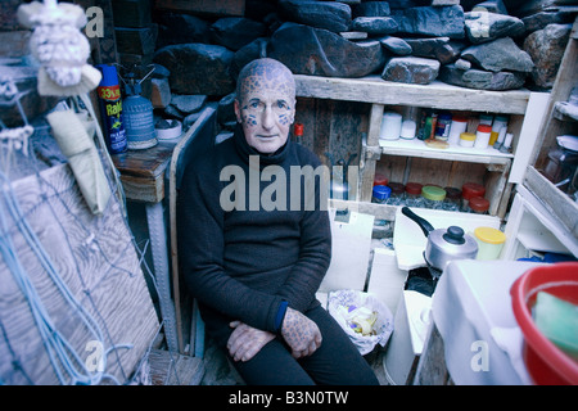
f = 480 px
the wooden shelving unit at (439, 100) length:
0.86 m
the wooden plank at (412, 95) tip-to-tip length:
0.81 m
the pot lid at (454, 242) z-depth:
1.44 m
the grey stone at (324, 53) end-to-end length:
0.40 m
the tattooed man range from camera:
1.43 m
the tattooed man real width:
0.42 m
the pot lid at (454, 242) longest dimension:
0.15 m
